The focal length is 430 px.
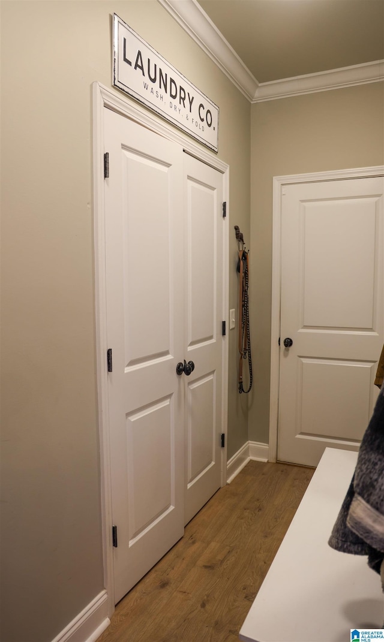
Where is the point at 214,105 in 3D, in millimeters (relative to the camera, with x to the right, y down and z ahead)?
(135, -1290, 2588)

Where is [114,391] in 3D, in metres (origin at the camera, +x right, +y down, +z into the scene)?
(-0.32, 0.29, 1.77)

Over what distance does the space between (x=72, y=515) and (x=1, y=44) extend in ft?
5.01

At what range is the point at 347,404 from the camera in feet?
10.3

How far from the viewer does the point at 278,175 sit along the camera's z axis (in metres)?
3.21

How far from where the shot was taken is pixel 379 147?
2.91m

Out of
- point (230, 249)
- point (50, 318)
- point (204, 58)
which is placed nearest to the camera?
point (50, 318)

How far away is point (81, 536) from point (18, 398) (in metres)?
0.65

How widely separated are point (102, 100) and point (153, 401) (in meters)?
1.30

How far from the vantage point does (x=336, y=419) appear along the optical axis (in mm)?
3174

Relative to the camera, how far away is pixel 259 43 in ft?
8.53

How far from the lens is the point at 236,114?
2.99 metres

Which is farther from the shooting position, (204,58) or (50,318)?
(204,58)

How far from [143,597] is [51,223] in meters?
1.63

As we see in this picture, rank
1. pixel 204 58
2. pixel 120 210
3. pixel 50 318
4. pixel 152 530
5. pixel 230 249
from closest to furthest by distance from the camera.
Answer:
pixel 50 318 → pixel 120 210 → pixel 152 530 → pixel 204 58 → pixel 230 249

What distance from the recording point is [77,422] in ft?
5.18

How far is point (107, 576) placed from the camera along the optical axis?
5.79ft

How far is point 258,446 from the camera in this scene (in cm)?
344

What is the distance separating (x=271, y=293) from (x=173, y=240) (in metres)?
1.34

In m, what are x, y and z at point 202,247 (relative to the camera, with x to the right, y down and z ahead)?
(0.06, -0.43, 2.54)

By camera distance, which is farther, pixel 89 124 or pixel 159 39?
pixel 159 39

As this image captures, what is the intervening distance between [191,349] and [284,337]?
3.66 ft

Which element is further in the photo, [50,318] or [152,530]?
[152,530]
